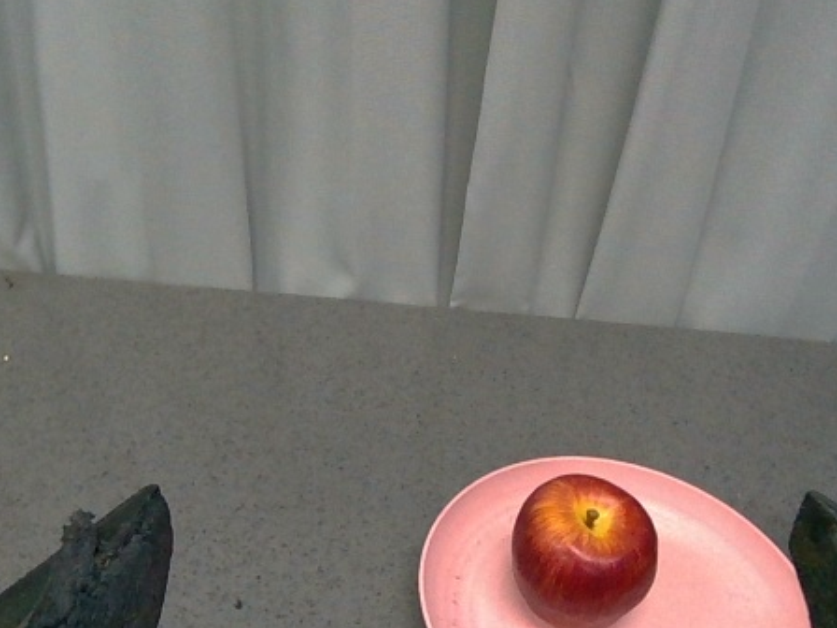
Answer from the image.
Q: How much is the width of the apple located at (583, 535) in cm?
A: about 7.8 cm
